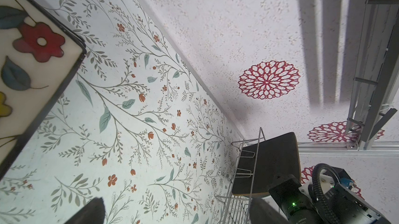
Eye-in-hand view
The arm's lateral step to align the jaws with the flowered plate at column 2, row 75 is 162 mm left.
From the viewpoint of this photo, the flowered plate at column 2, row 75 is 147 mm away.
The up/down move of the end effector in its own frame that lines it up with the flowered plate at column 2, row 75 is 55 mm up.
